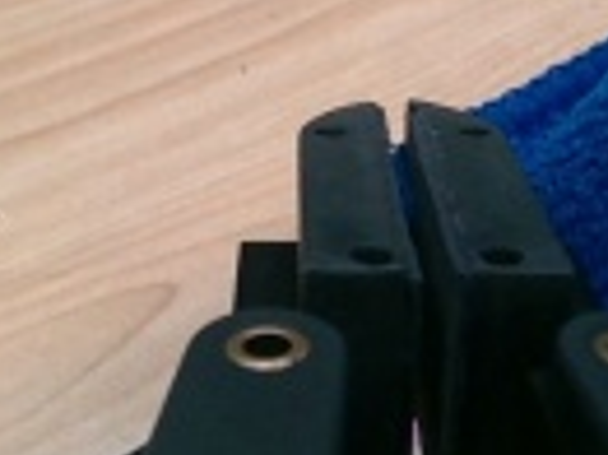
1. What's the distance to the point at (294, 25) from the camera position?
about 22.8 cm
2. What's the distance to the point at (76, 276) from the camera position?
about 18.9 cm
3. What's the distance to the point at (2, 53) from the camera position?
about 22.6 cm
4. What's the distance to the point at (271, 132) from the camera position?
about 20.9 cm
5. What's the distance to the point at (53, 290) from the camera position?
about 18.7 cm
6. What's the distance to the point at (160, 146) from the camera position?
about 20.7 cm
